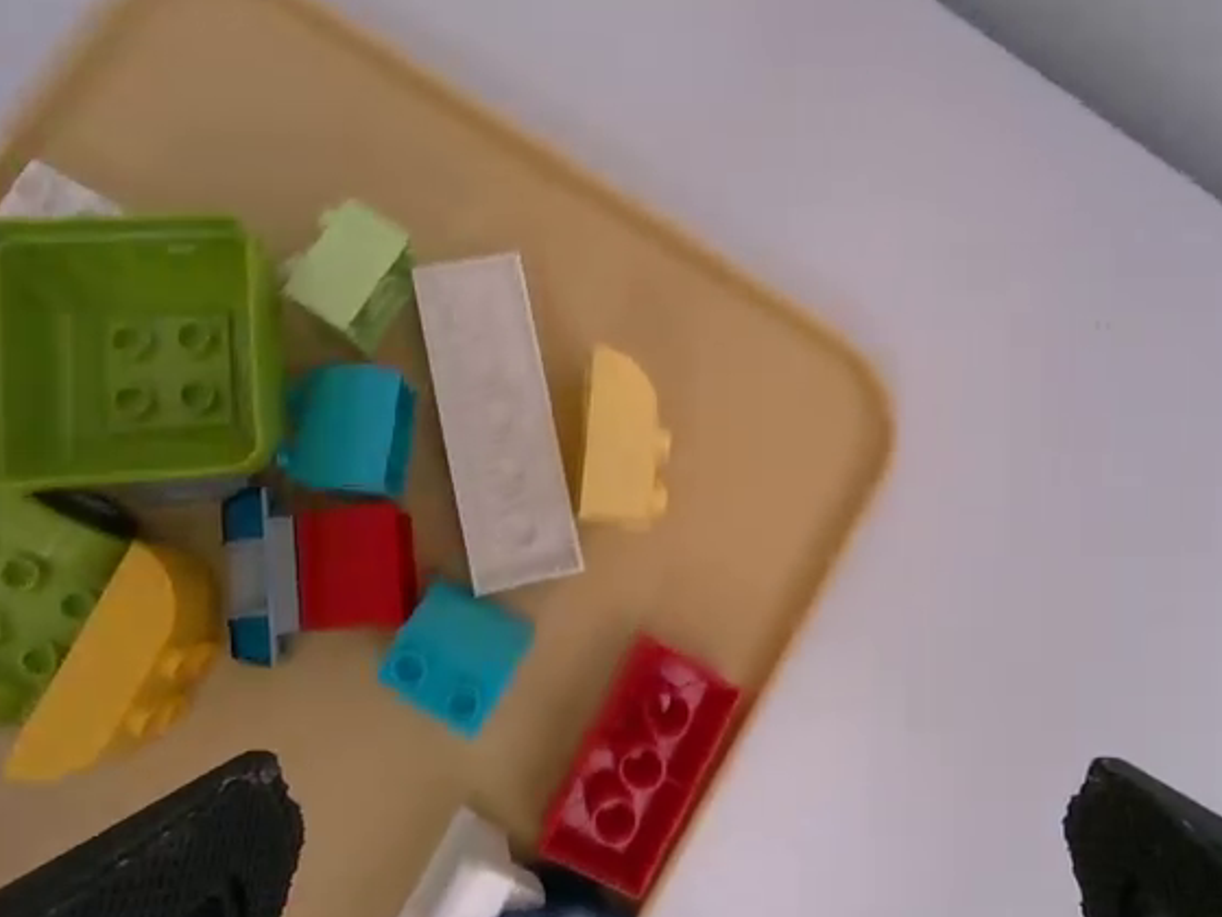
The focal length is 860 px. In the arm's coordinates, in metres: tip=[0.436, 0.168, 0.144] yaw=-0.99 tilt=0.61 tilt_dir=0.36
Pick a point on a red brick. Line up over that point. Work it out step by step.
Red brick: at (647, 769)
Going straight down, the gripper lands at: (595, 684)
Offset right in the picture: about 0.013 m
Offset up in the picture: about -0.022 m
Picture right, in the arm's axes = (cos(yaw), sin(yaw)) = (cos(-0.99), sin(-0.99)) = (0.549, -0.836)
Picture up, in the arm's axes = (-sin(yaw), cos(yaw)) = (0.836, 0.549)
Move = offset right * picture right + offset up * picture up = 0.013 * (0.549, -0.836) + (-0.022) * (0.836, 0.549) = (-0.011, -0.023) m
Target = tip + move = (0.436, 0.168) + (-0.011, -0.023) = (0.425, 0.145) m
Distance to move = sqrt((-0.011)^2 + (-0.023)^2) = 0.025 m
Lined up before moving (within 0.02 m)? 0.025 >= 0.02, so no
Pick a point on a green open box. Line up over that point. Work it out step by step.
Green open box: at (169, 400)
Going straight down, the gripper lands at: (595, 684)
Offset right in the picture: about -0.116 m
Offset up in the picture: about 0.078 m
Picture right, in the arm's axes = (cos(yaw), sin(yaw)) = (cos(-0.99), sin(-0.99)) = (0.549, -0.836)
Picture up, in the arm's axes = (-sin(yaw), cos(yaw)) = (0.836, 0.549)
Move = offset right * picture right + offset up * picture up = -0.116 * (0.549, -0.836) + 0.078 * (0.836, 0.549) = (0.002, 0.140) m
Target = tip + move = (0.436, 0.168) + (0.002, 0.140) = (0.438, 0.308) m
Distance to move = sqrt(0.002^2 + 0.140^2) = 0.140 m
Lined up before moving (within 0.02 m)? 0.140 >= 0.02, so no
